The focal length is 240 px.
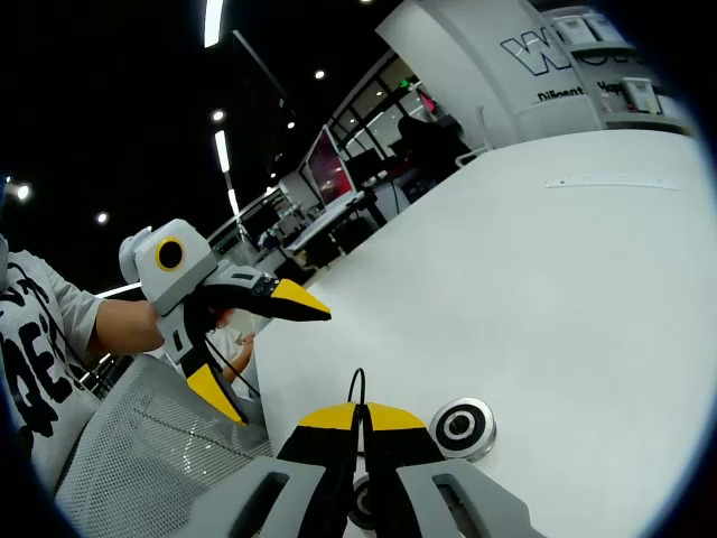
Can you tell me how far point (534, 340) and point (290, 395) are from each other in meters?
0.268

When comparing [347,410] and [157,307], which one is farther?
[157,307]

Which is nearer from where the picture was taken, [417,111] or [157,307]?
[157,307]

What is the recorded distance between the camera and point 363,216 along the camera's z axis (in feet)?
7.070

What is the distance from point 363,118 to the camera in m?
3.231

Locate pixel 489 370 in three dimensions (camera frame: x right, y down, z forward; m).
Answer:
(0.096, 0.065, 0.151)

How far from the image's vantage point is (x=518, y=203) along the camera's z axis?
32.3 cm

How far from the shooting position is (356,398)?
0.669 feet

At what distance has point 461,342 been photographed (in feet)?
0.626

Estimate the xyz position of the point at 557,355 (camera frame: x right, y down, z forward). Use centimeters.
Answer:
(13.9, 5.1, 12.0)

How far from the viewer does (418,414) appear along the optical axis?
6.17 inches

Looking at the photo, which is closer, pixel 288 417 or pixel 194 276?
pixel 194 276

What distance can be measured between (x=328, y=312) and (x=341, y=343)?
14.7 cm

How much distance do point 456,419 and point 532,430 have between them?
5.2 centimetres

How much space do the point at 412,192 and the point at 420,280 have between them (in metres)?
1.816

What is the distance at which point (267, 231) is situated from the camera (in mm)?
3210

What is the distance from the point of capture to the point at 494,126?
1493mm

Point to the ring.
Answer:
[360,387]
